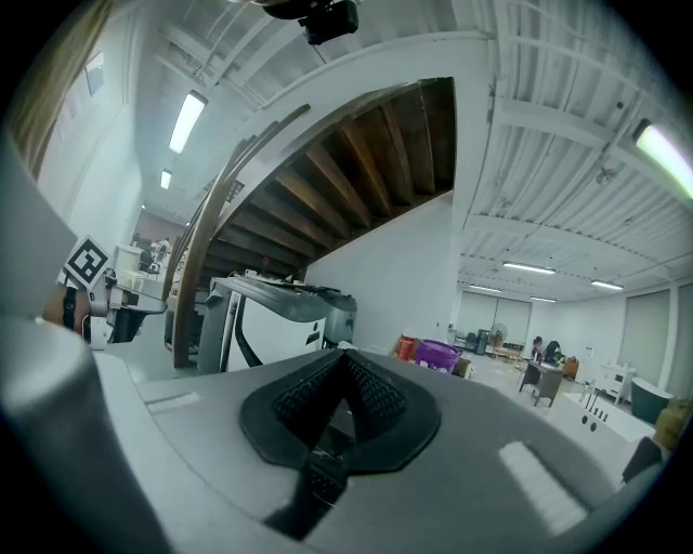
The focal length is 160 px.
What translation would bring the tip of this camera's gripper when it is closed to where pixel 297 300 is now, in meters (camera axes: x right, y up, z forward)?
(-0.237, -0.098, 0.660)

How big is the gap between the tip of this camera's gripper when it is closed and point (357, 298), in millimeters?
1715

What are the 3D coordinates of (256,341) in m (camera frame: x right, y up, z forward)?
(-0.412, -0.326, 0.647)

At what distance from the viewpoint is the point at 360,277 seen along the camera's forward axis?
6.022 feet

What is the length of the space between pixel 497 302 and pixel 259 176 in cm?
635.9

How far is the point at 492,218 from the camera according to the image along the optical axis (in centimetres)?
180.5

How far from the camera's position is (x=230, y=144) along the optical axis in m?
1.46

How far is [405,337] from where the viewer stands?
2.118 feet

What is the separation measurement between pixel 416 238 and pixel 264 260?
163.1cm

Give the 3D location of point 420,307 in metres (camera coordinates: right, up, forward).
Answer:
(0.724, -0.383, 1.519)

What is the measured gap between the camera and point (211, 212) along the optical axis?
3.846 feet

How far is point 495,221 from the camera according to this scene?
5.982 feet

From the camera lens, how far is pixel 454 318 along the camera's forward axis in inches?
177.81

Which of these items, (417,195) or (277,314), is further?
(417,195)

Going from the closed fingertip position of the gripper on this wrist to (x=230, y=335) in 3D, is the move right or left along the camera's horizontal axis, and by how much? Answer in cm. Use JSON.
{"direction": "left", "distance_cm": 56.6}

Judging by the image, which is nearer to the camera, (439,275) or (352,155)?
(352,155)

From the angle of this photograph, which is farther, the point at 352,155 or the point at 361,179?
the point at 361,179

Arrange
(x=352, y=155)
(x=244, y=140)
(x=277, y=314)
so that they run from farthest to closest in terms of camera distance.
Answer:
(x=244, y=140) → (x=352, y=155) → (x=277, y=314)

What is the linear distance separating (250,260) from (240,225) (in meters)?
0.67

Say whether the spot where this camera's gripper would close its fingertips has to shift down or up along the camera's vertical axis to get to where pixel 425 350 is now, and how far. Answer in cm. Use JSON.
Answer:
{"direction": "down", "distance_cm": 26.0}

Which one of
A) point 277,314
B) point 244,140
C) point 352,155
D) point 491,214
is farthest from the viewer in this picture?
point 491,214

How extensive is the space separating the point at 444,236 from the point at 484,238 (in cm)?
164.5

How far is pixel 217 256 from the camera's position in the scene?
154.5 cm

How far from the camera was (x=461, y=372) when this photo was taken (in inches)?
32.41

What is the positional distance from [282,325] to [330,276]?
4.454 ft

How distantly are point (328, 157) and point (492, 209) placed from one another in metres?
2.13

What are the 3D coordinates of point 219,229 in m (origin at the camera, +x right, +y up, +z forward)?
(-1.092, 0.335, 1.168)
